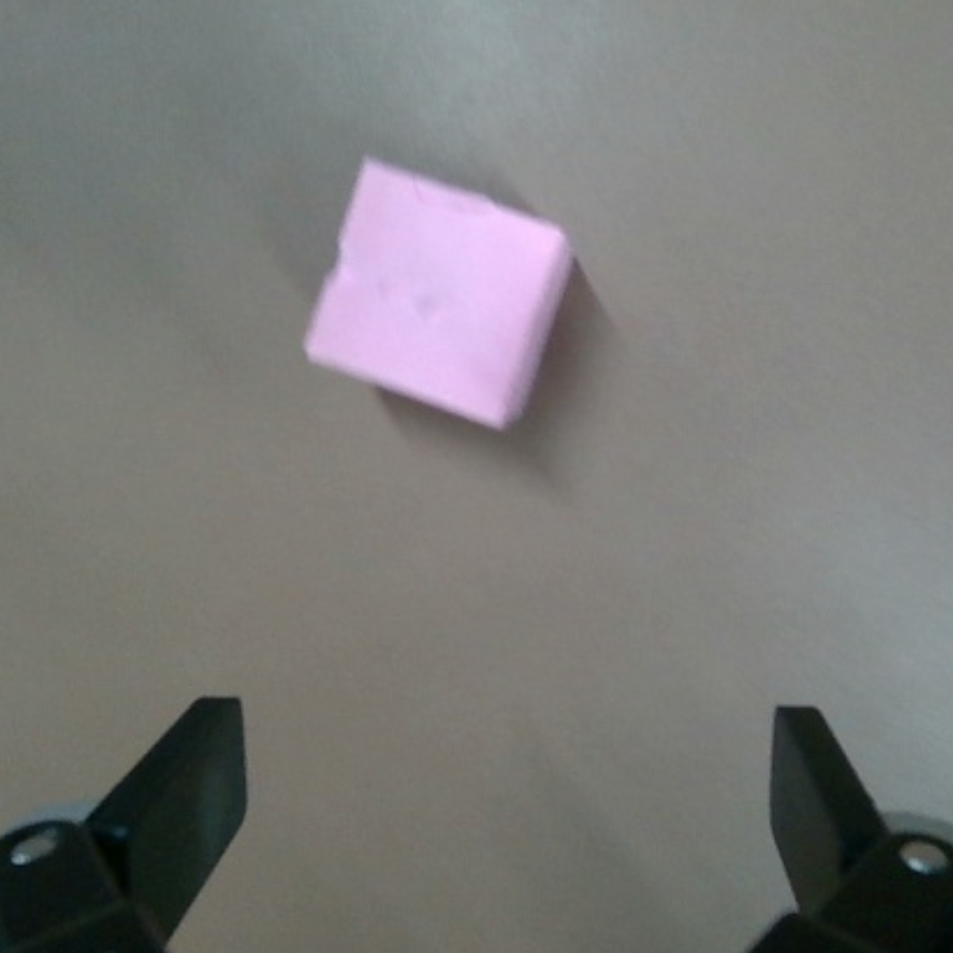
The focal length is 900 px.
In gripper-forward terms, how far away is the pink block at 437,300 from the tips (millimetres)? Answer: approximately 105 millimetres
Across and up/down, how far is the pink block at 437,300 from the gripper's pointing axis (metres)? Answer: left 0.027 metres / up 0.086 metres
